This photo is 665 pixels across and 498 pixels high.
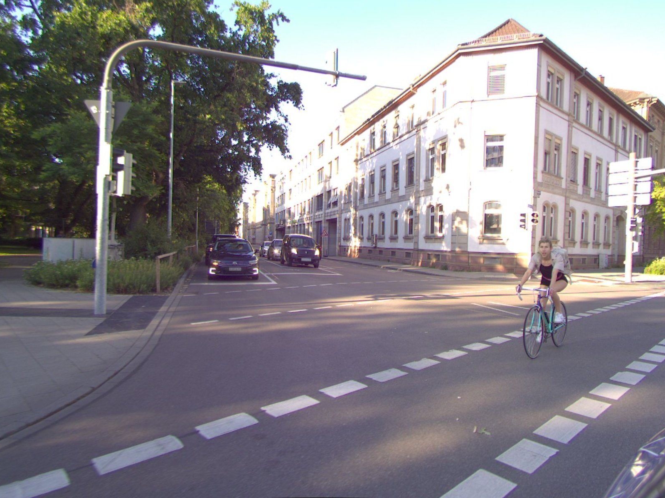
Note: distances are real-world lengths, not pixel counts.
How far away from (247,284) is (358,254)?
90.7 ft

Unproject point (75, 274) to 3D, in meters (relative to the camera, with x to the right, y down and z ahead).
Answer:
(-7.06, 0.68, 11.17)

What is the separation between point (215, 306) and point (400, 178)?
24.8m

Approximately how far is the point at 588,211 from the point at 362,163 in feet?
62.5

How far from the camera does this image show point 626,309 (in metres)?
10.1

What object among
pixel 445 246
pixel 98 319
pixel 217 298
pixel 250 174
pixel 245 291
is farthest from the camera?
pixel 250 174

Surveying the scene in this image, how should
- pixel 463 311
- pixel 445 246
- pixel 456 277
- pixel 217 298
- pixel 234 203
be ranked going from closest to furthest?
pixel 463 311 < pixel 217 298 < pixel 456 277 < pixel 445 246 < pixel 234 203

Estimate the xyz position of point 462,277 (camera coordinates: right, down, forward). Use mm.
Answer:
(6107, 1287, 19618)

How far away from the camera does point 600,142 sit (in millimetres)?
29374

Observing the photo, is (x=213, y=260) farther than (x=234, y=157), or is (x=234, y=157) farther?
(x=234, y=157)

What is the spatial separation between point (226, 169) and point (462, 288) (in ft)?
68.6

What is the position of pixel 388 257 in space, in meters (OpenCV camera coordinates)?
(4.48, 0.62, 33.39)

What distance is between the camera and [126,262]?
12872 mm

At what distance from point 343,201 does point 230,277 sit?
3059 centimetres

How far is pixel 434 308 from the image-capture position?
9.23 metres

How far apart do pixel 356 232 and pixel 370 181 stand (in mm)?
5474

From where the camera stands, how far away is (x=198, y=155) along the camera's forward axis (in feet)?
104

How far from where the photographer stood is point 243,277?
15340 mm

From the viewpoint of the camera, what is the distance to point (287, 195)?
261 ft

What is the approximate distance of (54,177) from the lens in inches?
471

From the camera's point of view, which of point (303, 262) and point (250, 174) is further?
point (250, 174)

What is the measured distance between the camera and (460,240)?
2346 cm

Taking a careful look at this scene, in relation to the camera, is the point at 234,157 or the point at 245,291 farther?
the point at 234,157
